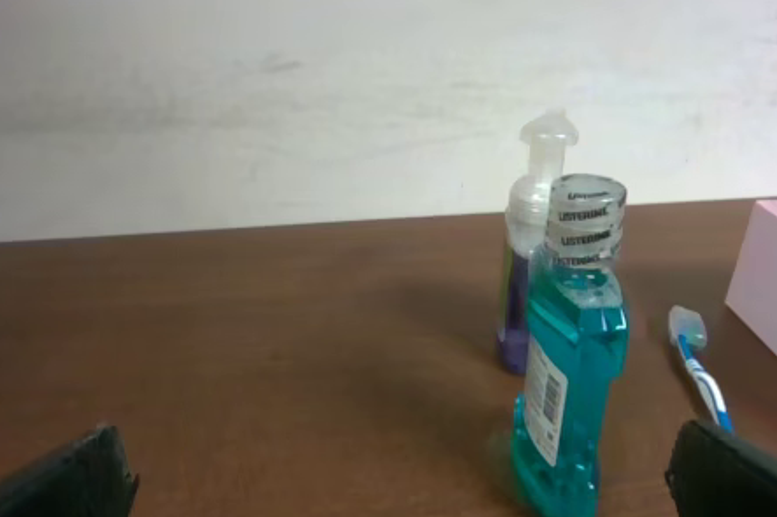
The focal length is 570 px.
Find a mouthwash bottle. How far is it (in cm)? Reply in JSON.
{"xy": [577, 311], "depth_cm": 24.4}
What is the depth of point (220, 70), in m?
0.561
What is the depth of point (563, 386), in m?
0.263
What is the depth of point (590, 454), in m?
0.278
